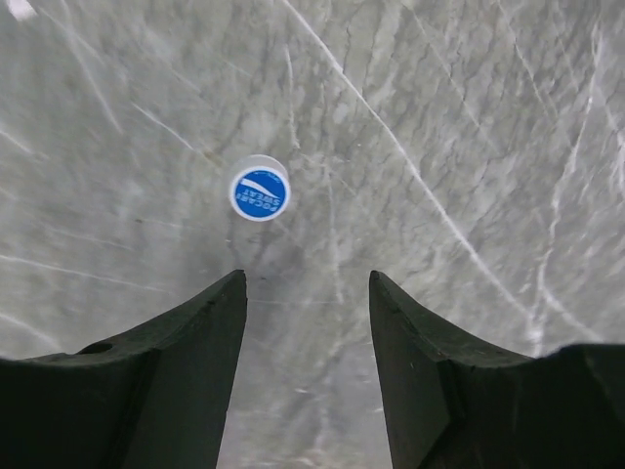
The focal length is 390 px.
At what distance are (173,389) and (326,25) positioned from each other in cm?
15.4

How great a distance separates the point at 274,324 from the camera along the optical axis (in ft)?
0.798

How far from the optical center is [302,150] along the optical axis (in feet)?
0.626

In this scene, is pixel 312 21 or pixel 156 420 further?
pixel 312 21

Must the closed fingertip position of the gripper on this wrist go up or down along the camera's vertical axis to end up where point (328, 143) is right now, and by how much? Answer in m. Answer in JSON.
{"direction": "up", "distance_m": 0.063}

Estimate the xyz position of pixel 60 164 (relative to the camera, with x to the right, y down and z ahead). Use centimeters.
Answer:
(-11.8, -3.1, 17.3)

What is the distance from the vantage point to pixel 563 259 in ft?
0.864

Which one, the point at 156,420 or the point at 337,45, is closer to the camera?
the point at 156,420

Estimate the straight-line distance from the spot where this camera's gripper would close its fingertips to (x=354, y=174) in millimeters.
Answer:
76

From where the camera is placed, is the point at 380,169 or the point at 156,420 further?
the point at 380,169

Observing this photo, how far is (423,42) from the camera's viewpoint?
0.176m

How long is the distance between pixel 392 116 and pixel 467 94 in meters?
0.040

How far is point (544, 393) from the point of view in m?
0.037

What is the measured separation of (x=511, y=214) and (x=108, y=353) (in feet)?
0.755

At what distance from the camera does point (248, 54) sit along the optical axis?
0.543 ft

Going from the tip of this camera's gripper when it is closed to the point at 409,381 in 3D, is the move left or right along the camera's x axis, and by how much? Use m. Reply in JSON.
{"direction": "right", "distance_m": 0.024}

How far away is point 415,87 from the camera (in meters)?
0.186

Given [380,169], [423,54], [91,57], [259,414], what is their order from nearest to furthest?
[91,57] → [423,54] → [380,169] → [259,414]

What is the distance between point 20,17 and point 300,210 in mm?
139

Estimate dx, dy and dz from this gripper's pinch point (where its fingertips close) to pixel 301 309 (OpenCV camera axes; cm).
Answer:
(-0.6, 3.0, 9.2)

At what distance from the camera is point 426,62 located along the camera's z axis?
181 mm

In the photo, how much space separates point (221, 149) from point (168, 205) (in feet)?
0.130

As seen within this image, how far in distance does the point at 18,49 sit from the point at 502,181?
240mm

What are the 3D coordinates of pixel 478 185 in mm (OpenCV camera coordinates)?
(91, -27, 221)

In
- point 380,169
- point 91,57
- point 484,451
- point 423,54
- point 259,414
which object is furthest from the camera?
point 259,414

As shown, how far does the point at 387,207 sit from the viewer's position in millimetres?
216

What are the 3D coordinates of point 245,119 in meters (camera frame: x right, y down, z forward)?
(-0.034, -0.052, 0.179)
